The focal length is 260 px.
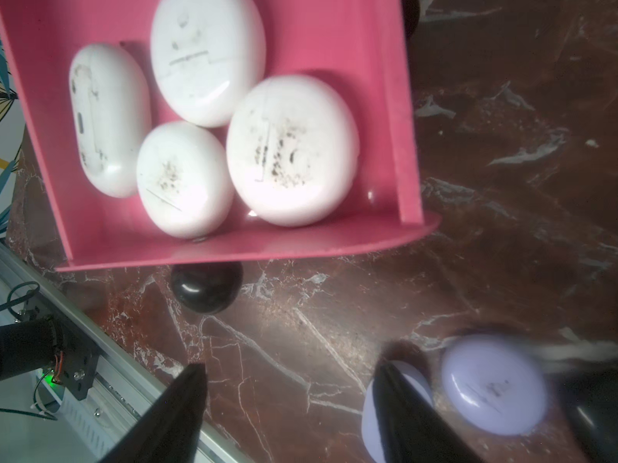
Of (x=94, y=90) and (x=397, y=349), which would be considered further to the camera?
(x=397, y=349)

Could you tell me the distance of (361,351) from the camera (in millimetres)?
202

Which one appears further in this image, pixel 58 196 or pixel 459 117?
pixel 459 117

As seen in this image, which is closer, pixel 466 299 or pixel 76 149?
pixel 76 149

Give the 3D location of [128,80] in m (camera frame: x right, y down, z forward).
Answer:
(-0.083, -0.065, 0.112)

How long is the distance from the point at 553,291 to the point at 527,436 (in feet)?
0.269

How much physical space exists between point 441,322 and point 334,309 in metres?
0.074

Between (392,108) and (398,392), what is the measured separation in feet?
0.242

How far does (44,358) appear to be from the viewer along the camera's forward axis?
12.80 inches

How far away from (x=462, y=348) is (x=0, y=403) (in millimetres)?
710

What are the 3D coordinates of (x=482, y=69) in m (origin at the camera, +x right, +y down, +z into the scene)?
(0.113, -0.099, 0.179)

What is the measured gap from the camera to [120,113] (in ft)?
0.365

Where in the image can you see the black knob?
(206, 289)

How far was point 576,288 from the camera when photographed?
161 mm

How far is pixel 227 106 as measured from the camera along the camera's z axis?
9.5 cm

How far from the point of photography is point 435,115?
7.43 inches

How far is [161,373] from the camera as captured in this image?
28.0cm

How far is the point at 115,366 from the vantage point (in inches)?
12.09
